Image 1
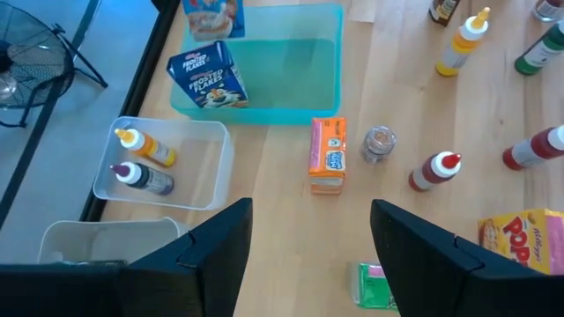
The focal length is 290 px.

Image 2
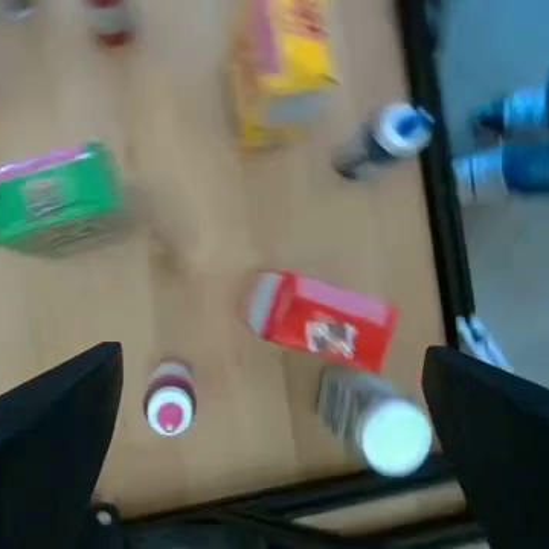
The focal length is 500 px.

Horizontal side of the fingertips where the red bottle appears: left
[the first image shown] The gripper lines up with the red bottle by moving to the right.
